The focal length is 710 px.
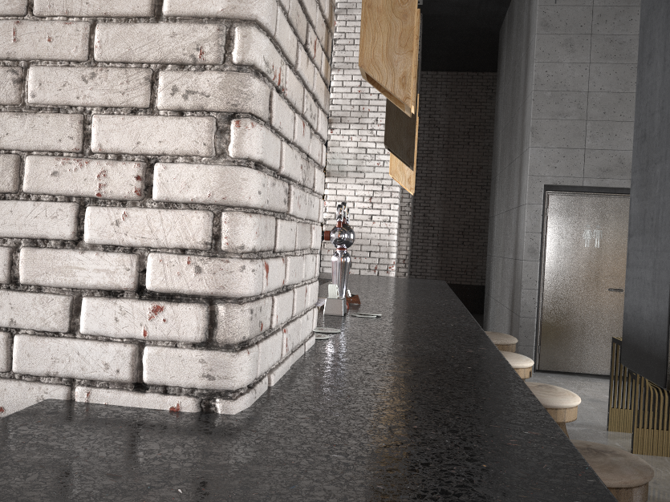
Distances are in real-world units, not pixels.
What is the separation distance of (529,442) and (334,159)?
723 centimetres

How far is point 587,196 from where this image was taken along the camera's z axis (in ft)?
26.1

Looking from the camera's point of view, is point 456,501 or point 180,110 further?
point 180,110

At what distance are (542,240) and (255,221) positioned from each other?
7.35m

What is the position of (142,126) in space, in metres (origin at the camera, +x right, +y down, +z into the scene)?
(-0.29, -0.19, 1.05)

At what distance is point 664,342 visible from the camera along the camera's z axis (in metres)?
3.99

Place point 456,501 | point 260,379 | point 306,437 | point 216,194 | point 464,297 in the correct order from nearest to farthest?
point 456,501 < point 306,437 < point 216,194 < point 260,379 < point 464,297

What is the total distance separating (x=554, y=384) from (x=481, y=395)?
21.3 feet

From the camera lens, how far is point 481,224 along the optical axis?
581 inches

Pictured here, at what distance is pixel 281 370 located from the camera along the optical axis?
4.39ft

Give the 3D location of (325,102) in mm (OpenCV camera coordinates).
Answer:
(-24, -364, 1734)

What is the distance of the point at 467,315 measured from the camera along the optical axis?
2.81m

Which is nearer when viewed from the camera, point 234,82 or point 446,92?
point 234,82

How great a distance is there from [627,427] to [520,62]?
5.13 m

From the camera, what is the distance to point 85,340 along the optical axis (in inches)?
41.9

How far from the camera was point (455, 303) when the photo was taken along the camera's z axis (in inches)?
133

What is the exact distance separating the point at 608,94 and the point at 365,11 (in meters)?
6.87

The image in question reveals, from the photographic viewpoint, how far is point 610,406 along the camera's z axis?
5.56 m

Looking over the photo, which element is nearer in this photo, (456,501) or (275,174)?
(456,501)

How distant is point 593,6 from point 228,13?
774 cm

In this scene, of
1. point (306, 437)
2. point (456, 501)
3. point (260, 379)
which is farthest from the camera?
point (260, 379)

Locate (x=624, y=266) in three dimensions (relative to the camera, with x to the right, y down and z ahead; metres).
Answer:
(3.17, 0.17, 7.92)

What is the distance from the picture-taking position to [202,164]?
1.04 meters
